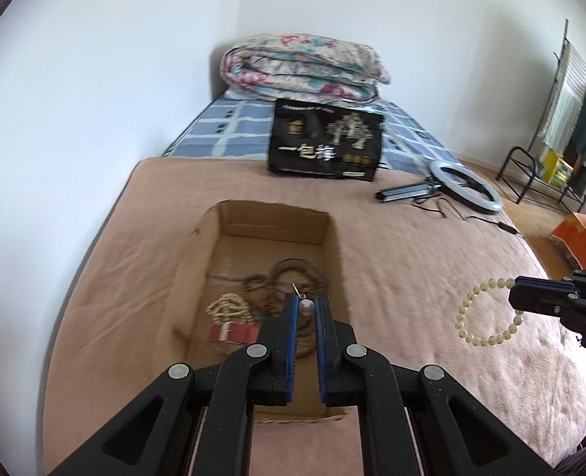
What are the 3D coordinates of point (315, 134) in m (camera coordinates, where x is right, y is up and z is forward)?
(0.042, 0.203, 0.462)

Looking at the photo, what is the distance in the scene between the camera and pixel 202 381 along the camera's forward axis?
6.8 cm

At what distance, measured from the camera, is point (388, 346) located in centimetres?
26.7

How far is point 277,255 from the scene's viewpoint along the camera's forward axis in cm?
34.9

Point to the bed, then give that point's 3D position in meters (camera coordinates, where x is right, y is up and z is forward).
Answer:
[405,266], at (0.176, -0.045, 0.364)

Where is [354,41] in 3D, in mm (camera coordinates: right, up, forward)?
(347, 1169, 1125)

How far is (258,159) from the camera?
0.56 meters

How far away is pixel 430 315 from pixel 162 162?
0.57m

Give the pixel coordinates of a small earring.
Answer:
(306, 306)

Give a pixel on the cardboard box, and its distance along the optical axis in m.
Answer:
[271, 242], 0.366 m

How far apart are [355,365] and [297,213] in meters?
0.28

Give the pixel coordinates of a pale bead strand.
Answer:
[228,307]

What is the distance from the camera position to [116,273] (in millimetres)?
292

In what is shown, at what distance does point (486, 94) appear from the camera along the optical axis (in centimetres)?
124.9

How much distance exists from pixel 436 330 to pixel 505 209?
1585 mm

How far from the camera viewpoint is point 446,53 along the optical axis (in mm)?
1096

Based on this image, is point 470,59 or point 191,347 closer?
point 191,347

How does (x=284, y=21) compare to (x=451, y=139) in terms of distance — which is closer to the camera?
(x=284, y=21)

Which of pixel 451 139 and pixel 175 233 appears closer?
pixel 175 233

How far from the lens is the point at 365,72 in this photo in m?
0.87

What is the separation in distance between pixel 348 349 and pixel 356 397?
0.058 ft
